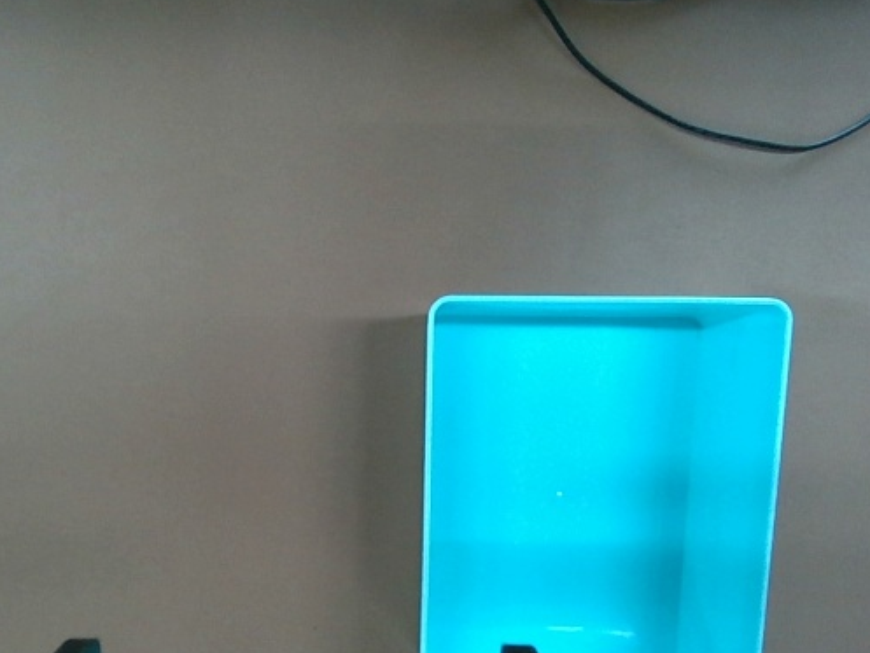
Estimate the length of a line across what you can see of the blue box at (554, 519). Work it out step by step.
Physical span ≈ 25.2 cm
Edges: (425, 517), (773, 525)
Span in the image = √((773 − 425)² + (525 − 517)²) = 348 px
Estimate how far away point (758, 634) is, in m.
0.47
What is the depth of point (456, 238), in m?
0.54
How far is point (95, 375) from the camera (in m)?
0.55
